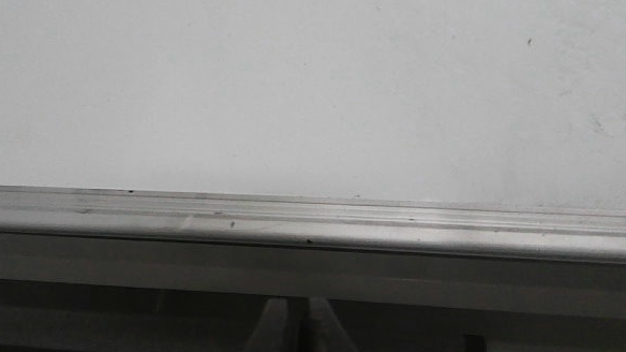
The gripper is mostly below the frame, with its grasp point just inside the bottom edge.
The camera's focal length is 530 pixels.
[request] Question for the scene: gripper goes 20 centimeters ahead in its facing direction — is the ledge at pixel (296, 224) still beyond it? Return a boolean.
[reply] False
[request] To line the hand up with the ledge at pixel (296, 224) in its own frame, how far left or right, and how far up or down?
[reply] Right by 0.2 centimeters / down by 2.2 centimeters
